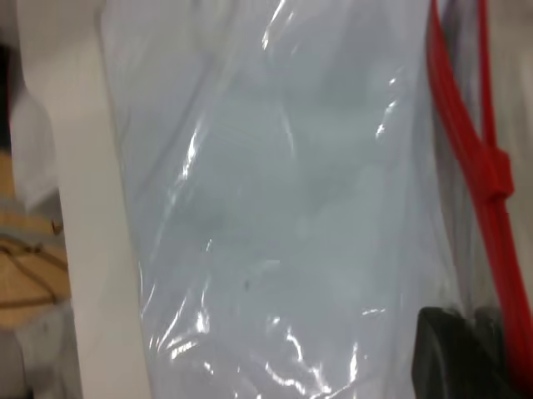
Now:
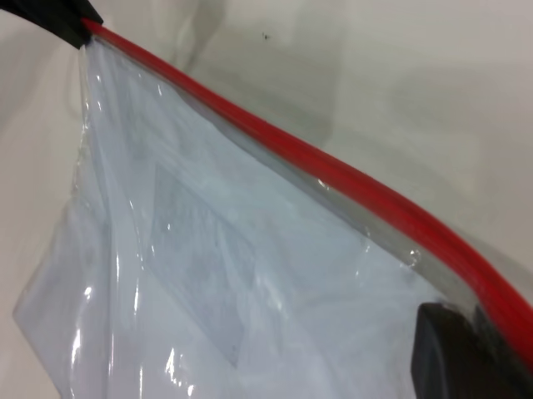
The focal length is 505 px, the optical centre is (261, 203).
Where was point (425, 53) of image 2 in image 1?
out of view
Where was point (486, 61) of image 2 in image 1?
out of view
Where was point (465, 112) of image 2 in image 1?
out of view
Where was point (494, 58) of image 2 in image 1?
out of view
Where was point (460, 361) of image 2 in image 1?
on the gripper
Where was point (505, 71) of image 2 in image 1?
out of view
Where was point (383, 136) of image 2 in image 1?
out of view
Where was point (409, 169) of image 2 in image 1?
out of view
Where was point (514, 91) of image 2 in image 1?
out of view
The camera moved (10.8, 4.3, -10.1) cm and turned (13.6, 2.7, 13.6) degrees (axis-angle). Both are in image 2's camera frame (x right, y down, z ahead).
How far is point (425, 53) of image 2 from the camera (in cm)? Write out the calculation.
Match in image 1: out of view, so can't triangulate
Depth ≈ 24.0 cm
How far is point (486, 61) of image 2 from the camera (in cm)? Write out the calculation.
Match in image 1: out of view, so can't triangulate
Depth ≈ 22.3 cm
